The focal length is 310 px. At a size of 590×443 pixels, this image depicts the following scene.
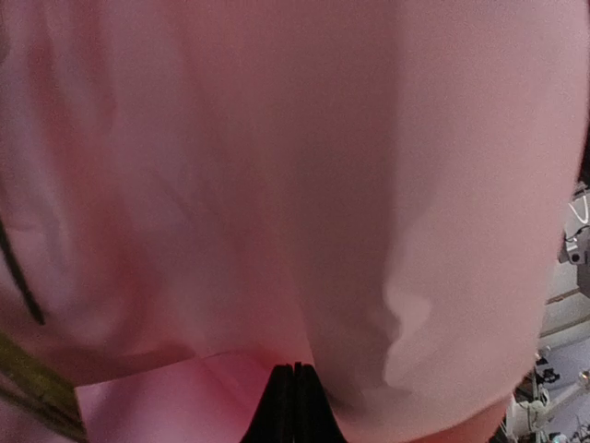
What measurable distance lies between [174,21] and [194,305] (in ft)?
0.455

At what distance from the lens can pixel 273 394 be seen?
2.88 inches

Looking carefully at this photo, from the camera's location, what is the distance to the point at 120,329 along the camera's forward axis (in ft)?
0.432

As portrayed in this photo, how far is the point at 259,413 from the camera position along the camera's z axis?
0.065 m

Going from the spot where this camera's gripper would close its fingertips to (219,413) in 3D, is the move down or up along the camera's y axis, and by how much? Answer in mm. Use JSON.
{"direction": "down", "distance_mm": 53}

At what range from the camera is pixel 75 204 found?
0.411 feet

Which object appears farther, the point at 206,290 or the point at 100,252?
the point at 206,290

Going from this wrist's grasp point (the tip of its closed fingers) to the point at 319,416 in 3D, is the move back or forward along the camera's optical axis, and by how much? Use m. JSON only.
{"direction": "back", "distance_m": 0.030}

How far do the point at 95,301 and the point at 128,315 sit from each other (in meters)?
0.018

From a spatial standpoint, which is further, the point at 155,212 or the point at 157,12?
the point at 155,212

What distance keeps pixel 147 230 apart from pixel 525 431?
106.3 cm

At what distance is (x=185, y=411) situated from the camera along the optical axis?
133 mm

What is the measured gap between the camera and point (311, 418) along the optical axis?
6.3cm

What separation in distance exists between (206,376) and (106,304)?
0.066 metres

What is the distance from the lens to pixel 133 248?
0.465 ft

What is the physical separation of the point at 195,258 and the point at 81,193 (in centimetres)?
6.7

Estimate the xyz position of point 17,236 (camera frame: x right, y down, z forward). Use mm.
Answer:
(-123, 9, 103)

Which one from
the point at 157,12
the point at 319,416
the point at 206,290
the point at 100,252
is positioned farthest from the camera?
the point at 206,290

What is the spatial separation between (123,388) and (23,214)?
0.307ft

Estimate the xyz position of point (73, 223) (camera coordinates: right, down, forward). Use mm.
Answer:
(-103, 3, 124)

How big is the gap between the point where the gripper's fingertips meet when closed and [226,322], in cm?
7.4

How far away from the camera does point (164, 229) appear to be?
0.146 metres

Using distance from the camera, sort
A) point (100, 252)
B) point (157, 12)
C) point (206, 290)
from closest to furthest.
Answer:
1. point (157, 12)
2. point (100, 252)
3. point (206, 290)

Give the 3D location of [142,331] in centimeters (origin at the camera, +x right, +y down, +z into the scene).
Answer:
(-7.6, 5.8, 14.0)

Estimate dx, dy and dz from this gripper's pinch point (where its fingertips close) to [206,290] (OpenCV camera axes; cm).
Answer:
(-4.5, -1.4, 6.2)

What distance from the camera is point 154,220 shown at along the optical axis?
144mm

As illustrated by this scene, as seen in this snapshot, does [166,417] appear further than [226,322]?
No
